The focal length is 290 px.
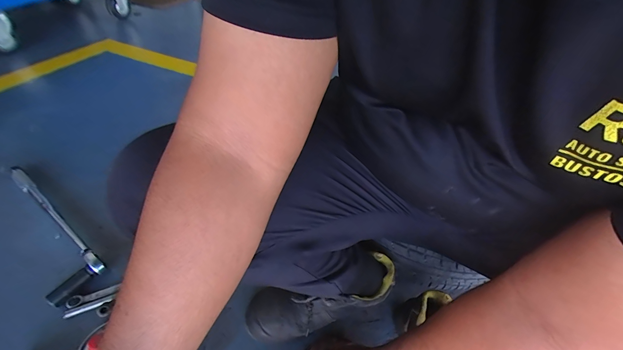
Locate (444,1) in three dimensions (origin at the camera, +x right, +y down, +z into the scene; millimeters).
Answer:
(72, -95, 156)

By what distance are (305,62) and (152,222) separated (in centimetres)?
14.9

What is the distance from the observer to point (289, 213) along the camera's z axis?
0.29 metres

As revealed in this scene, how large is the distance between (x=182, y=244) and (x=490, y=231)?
0.883ft

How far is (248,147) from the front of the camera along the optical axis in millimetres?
207

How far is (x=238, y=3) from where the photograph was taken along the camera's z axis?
0.568 feet

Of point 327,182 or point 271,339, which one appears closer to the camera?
point 327,182

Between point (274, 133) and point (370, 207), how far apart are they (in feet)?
0.58

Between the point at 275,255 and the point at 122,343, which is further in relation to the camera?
the point at 275,255

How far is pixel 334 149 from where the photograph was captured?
330 millimetres

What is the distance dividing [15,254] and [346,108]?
36.90 inches

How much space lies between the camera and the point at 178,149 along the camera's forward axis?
204 mm

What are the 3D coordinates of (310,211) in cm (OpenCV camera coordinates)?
(-0.1, 3.8, 30.0)

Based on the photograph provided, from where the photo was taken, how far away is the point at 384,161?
1.037 ft

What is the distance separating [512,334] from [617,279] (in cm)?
10.0

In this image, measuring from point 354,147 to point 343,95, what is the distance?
0.10 m

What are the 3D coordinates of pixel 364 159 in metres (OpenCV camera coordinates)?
(0.066, -0.019, 0.355)

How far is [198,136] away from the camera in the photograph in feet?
0.66

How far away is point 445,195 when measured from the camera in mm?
269

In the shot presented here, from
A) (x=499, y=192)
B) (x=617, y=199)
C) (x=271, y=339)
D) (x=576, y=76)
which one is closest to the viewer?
(x=576, y=76)

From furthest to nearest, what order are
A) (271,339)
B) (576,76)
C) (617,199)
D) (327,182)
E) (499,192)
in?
(271,339)
(327,182)
(499,192)
(617,199)
(576,76)

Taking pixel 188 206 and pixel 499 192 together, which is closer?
pixel 188 206

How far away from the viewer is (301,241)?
0.30 meters
